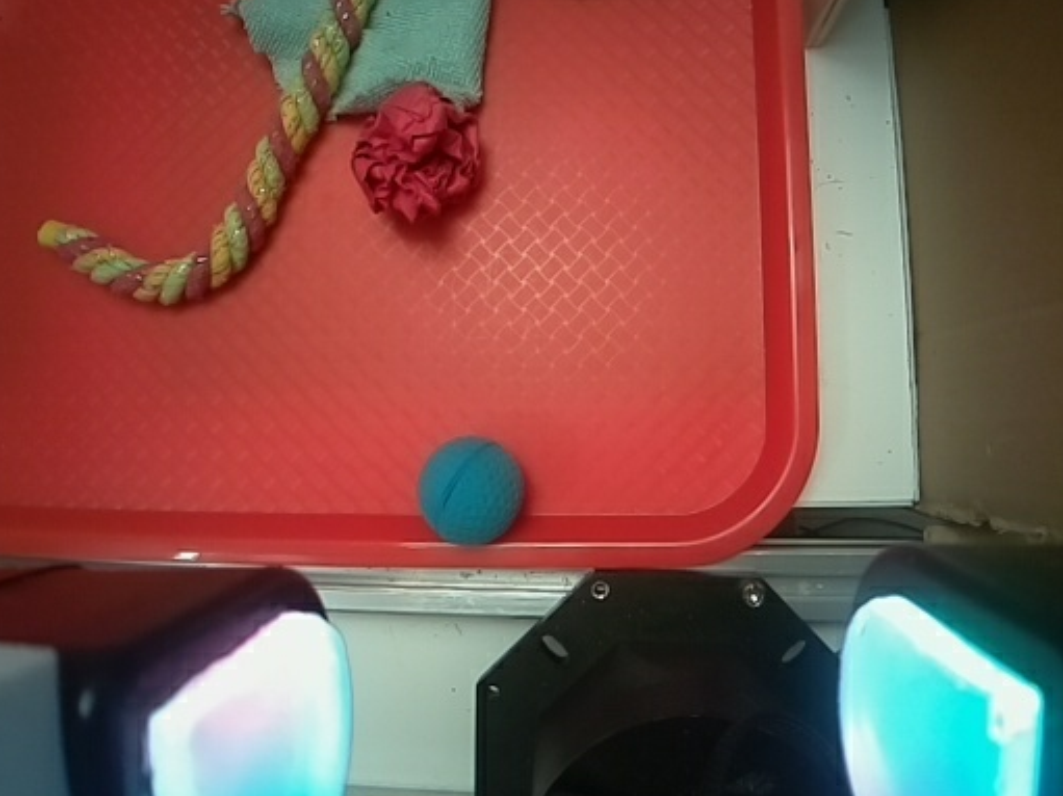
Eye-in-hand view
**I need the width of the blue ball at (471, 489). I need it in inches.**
1.6 inches

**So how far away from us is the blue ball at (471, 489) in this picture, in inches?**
10.4 inches

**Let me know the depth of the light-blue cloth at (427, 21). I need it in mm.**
300 millimeters

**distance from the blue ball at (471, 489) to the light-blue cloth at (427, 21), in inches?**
8.1 inches

